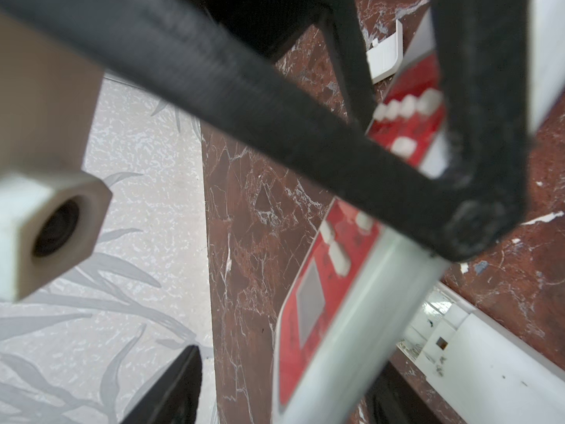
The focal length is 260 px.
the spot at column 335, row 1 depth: 8.9 cm
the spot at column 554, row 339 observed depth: 13.5 cm
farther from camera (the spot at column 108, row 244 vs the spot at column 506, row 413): the spot at column 108, row 244
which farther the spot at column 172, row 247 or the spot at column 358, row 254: the spot at column 172, row 247
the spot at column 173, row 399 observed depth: 7.0 cm
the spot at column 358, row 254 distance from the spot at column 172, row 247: 57.1 cm
